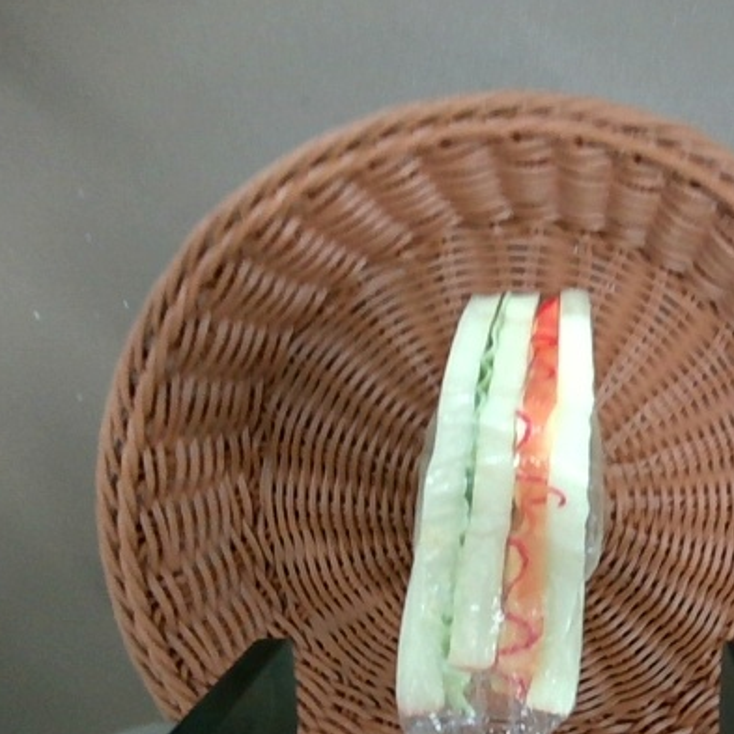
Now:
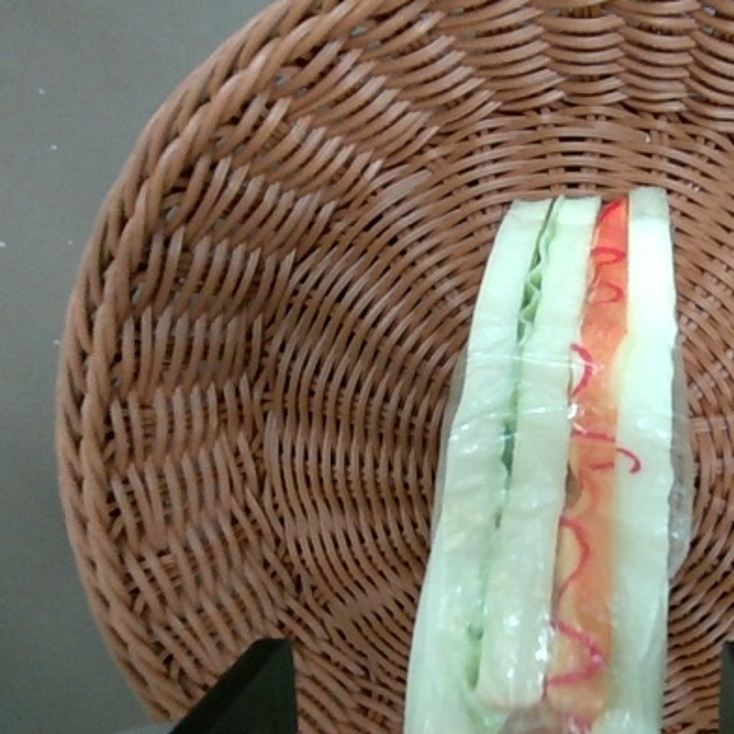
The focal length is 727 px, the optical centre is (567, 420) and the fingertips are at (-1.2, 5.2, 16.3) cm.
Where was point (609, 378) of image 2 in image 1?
[544, 436]
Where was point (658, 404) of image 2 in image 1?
[579, 455]
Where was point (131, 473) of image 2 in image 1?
[155, 507]
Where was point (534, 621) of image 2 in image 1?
[489, 607]
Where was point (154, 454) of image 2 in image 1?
[173, 492]
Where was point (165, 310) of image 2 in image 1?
[190, 376]
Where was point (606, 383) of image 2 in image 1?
[541, 440]
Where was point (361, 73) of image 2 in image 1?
[357, 199]
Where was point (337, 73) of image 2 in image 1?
[338, 200]
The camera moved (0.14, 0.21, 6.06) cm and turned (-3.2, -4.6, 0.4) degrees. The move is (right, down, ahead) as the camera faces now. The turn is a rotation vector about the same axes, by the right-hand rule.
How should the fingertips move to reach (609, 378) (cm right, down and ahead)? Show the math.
Same point in image 1: (544, 436)
Lens distortion: small, but the point shifts too little to triangulate reliably
Estimated depth ≈ 16.1 cm
Right of the camera = (x - centre x) × depth / focal length = (609 - 567) × 16.1 / 727 = 0.9 cm
Down from the camera = (y - centre y) × depth / focal length = (378 - 420) × 16.1 / 727 = -0.9 cm
From the fingertips = (right, down, depth) - fingertips = (0.9, -0.9, 16.1) - (-1.2, 5.2, 16.3) = (2.1, -6.1, -0.2) cm
Between the fingers? no
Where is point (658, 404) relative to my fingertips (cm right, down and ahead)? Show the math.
Same point in image 1: (579, 455)
Lens distortion: small
Without the rotation = (579, 455) rotated by (3.2, 4.6, -0.4) degrees = (638, 414)
Parallax in x = 638 - 658 = -20 px
Pixels from centre = 638 - 567 = 71 px
Depth = (focal length × move right - pixels from centre × move ahead) / parallax = (727 × 0.14 - 71 × 6.06) / (-20) = (101.78 - 430.26) / (-20) = -328.48 / (-20) = 16.4 cm
Right of the camera = (x - centre x) × depth / focal length = (658 - 567) × 16.4 / 727 = 2.1 cm
Down from the camera = (y - centre y) × depth / focal length = (404 - 420) × 16.4 / 727 = -0.4 cm
From the fingertips = (right, down, depth) - fingertips = (2.1, -0.4, 16.4) - (-1.2, 5.2, 16.3) = (3.3, -5.6, 0.1) cm
Between the fingers? no
